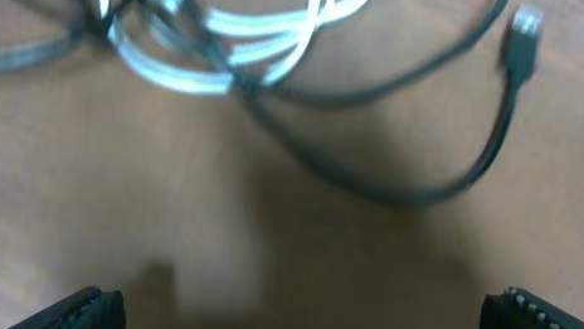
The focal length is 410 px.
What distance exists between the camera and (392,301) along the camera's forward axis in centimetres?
13.6

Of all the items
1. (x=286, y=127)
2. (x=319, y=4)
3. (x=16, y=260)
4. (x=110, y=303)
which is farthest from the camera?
(x=319, y=4)

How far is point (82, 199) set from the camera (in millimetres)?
136

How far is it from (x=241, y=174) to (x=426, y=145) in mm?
75

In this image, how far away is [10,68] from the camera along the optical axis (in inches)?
5.95

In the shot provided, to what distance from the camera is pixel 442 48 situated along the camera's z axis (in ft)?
0.611

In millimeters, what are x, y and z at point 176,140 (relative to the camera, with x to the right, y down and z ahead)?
(-41, -9, 149)

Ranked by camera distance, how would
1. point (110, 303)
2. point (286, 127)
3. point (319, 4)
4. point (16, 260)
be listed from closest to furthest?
point (110, 303) → point (16, 260) → point (286, 127) → point (319, 4)

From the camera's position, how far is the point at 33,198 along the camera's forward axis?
0.438 ft

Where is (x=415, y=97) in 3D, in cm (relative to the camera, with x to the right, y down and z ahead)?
(5.3, -2.8, 17.2)

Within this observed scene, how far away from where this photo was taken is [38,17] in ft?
0.531

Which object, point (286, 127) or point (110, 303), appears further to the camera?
point (286, 127)

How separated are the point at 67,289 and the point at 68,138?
5.1cm

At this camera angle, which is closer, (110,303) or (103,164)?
(110,303)

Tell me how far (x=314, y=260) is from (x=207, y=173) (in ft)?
0.157

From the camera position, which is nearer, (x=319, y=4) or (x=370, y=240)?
(x=370, y=240)

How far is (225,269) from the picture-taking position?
13.3 centimetres

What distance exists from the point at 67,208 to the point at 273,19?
110mm

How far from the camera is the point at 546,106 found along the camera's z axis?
0.592 ft

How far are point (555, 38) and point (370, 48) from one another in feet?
0.332

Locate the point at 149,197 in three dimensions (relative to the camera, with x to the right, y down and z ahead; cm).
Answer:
(-4.8, 1.1, 13.9)

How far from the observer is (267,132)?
15.5 cm

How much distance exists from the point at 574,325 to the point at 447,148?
9.9cm
